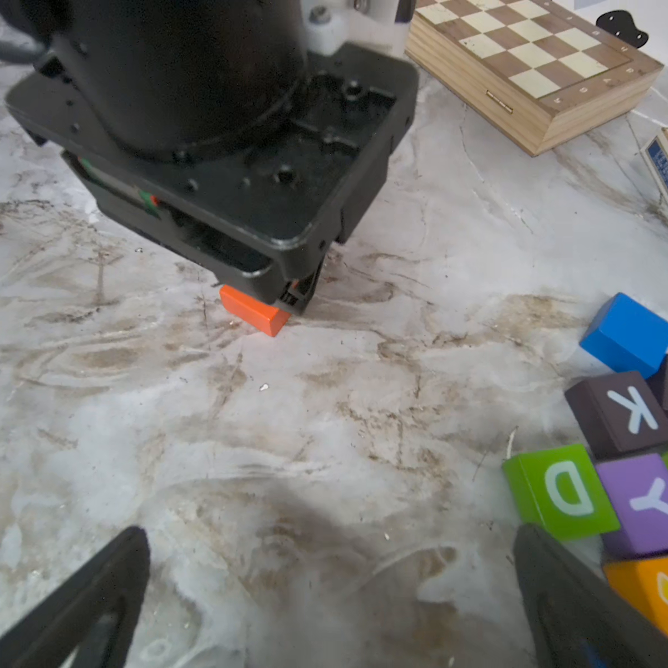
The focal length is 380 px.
In this picture, the wooden chessboard box located at (546, 75) is left of the gripper or right? Tell me briefly.
Answer: right
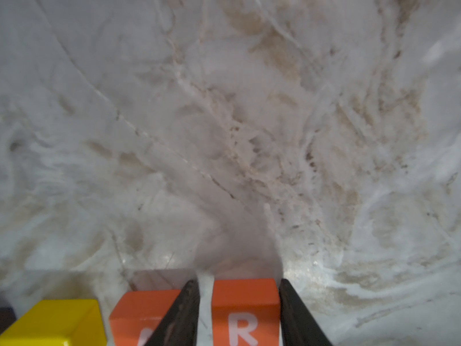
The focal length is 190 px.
In this picture, the orange oblong block located at (142, 308) is left of the gripper or right? Tell me briefly.
Answer: left
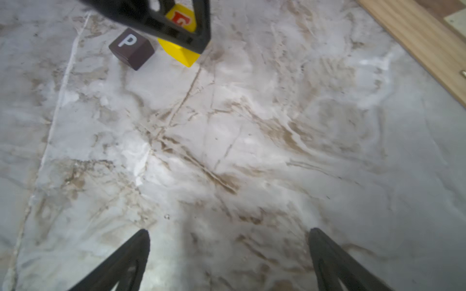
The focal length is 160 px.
In this picture, the block located at (131, 47) is left of the gripper or right? Tell me briefly.
Answer: left
